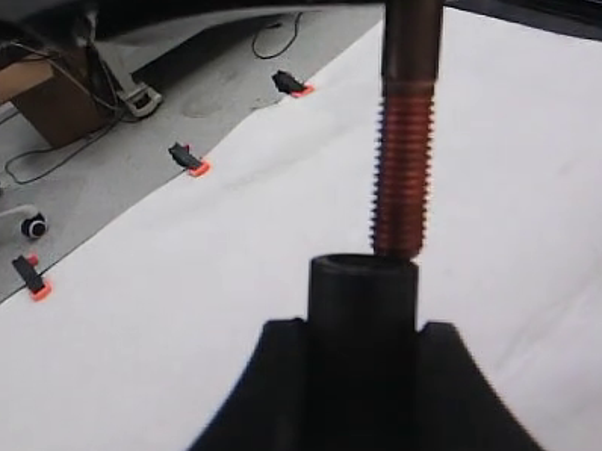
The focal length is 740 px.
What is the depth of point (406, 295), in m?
0.11
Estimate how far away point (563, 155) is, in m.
0.55
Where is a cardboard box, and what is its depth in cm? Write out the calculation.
Pixel: (58, 106)
Edge pixels: (25, 53), (69, 143)
Span in pixels = √((69 - 25)² + (143 - 53)²) = 100 px
True span ≈ 32.2 cm
Distance = focal length × true span / span in pixels = 740 × 32.2 / 100 = 238.3 cm
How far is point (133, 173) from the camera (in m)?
2.25
